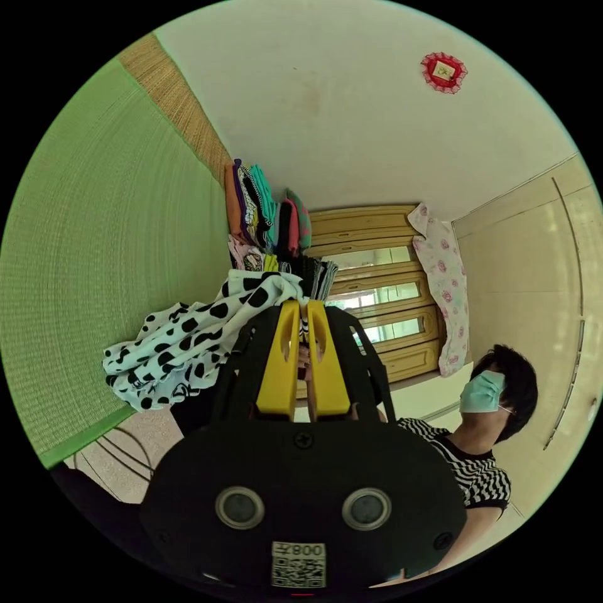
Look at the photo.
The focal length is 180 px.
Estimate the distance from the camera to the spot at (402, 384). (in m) 2.62 m
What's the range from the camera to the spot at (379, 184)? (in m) 1.95 m
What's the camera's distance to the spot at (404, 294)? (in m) 2.57 m
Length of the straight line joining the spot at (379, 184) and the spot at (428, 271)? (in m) 1.53 m
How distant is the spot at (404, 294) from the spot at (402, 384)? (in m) 1.54 m
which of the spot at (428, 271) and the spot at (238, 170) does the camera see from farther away the spot at (428, 271)
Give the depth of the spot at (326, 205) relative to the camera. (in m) 2.51 m
